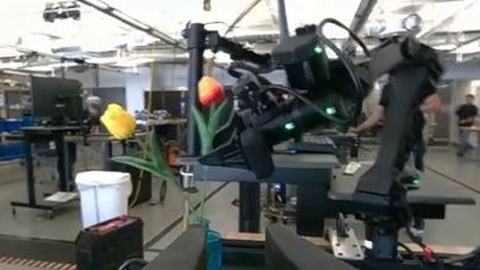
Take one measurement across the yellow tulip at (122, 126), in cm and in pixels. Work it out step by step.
Real size ≈ 4.7 cm
Edge pixels: (106, 109), (132, 136)
Apparent size = sqrt((132 - 106)^2 + (136 - 109)^2) = 37 px
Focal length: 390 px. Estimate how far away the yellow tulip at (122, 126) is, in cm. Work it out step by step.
Depth = focal length * real size / apparent size = 390 * 4.7 / 37 = 49.5 cm
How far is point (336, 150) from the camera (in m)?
1.211
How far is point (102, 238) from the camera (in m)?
2.360
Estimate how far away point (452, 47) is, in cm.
528.9
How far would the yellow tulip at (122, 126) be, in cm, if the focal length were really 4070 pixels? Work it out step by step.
Depth = focal length * real size / apparent size = 4070 * 4.7 / 37 = 517.0 cm
